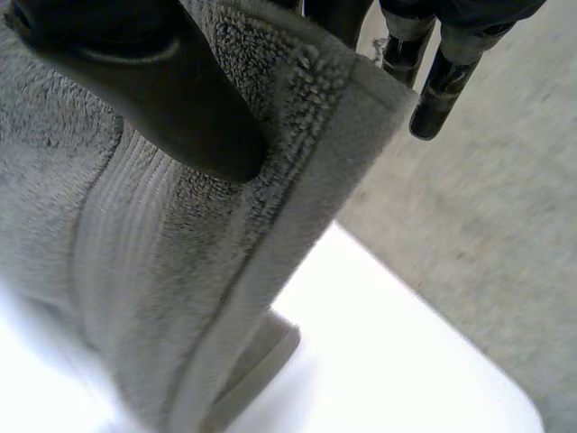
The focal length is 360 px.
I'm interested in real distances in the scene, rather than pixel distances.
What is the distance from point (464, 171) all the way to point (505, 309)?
23.8 cm

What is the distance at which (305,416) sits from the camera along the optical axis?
36.6 cm

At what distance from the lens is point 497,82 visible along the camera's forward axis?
552mm

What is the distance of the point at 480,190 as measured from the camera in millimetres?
581

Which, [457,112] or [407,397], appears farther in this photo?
[457,112]

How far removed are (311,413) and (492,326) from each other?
391 mm

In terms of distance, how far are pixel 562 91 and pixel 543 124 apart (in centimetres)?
4.9

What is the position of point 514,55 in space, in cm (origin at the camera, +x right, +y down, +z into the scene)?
(35.0, -24.1, 53.7)

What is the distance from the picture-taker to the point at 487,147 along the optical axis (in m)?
0.569

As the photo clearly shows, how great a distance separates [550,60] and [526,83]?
0.040 m

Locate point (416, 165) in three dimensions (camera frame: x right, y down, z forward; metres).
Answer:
(0.232, -0.085, 0.628)

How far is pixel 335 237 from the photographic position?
0.666m

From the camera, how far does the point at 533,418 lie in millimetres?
536

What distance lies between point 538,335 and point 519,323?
0.030m

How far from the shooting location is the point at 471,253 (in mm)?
599

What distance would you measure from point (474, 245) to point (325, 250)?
25.1 cm

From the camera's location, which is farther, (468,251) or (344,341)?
(468,251)

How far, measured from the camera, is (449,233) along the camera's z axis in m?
0.613

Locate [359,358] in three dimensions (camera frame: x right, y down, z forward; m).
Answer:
(0.096, 0.188, 0.459)

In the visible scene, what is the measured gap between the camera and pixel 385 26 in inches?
24.63
